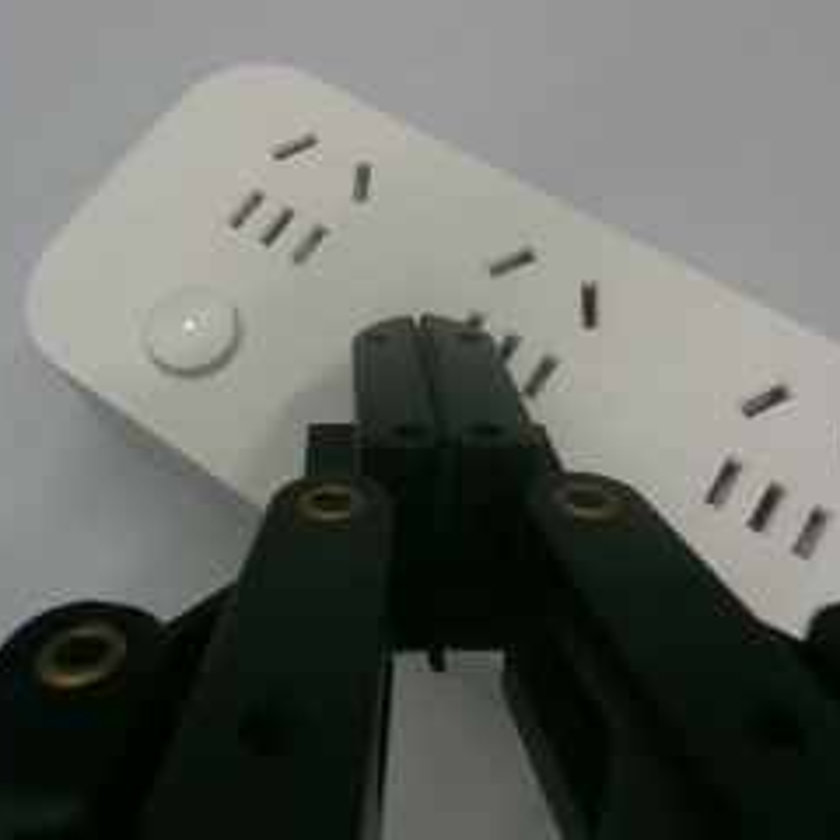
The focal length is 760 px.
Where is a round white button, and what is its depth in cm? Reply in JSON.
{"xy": [194, 330], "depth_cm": 11.8}
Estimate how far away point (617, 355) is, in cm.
11.3
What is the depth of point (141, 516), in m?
0.141
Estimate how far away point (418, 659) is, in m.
0.129
